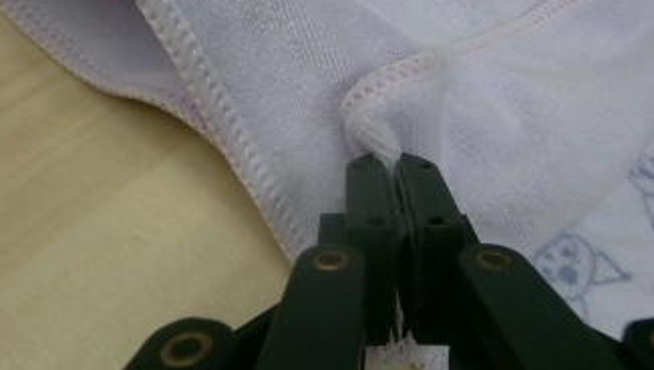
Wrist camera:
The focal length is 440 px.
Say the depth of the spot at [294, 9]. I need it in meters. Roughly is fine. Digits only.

0.10

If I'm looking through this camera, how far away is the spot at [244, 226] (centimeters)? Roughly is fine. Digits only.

10

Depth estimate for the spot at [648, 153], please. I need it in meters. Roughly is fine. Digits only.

0.14

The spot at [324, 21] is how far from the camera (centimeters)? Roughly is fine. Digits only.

11

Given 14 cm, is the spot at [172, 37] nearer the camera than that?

Yes

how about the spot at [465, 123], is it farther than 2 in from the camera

Yes

